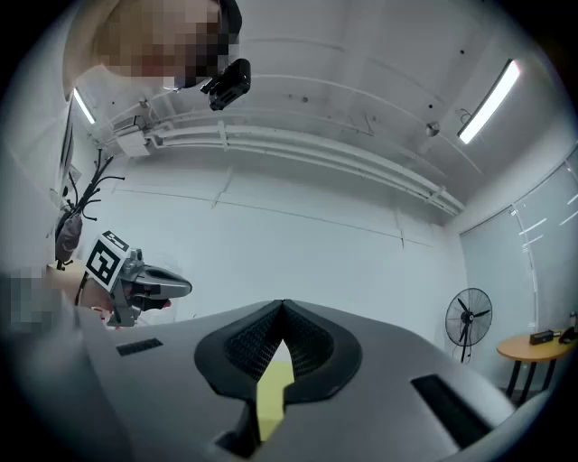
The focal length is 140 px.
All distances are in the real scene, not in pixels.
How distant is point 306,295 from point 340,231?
0.783 meters

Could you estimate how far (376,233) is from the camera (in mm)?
1510

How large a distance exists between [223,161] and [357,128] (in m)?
1.890

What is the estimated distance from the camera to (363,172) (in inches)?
56.41

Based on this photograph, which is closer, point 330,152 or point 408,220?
point 330,152

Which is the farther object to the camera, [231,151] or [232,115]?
[231,151]

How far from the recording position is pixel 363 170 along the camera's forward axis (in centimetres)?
139.2

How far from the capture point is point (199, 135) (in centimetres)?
133.8

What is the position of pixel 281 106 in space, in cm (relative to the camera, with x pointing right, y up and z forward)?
(-8.5, 141.5, 124.1)

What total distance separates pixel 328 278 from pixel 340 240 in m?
0.439

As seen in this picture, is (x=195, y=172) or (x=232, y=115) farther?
(x=195, y=172)

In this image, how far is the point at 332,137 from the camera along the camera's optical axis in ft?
4.819

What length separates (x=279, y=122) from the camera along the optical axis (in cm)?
134.2

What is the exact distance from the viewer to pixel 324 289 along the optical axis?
121.2 cm

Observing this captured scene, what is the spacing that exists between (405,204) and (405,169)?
866 mm

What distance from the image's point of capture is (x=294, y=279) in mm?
1231

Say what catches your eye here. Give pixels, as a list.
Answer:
- tablecloth (271, 398)

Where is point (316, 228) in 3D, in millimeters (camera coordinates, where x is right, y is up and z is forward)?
(302, 13, 1467)
